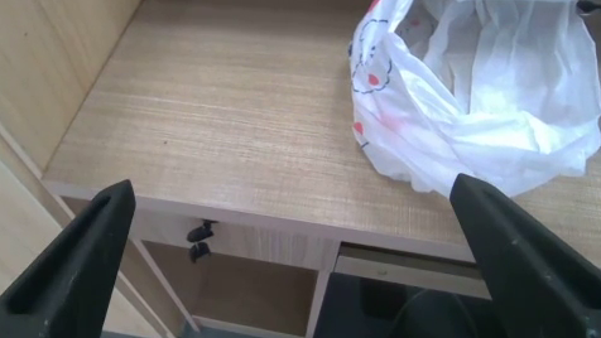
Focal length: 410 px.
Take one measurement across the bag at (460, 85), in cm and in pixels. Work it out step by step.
Actual size ≈ 23.5 cm
Endpoints: (352, 85), (599, 85)
Size in pixels = 599 - 352 = 247 px
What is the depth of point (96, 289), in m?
0.100
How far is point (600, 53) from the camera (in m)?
0.501
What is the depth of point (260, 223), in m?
0.413
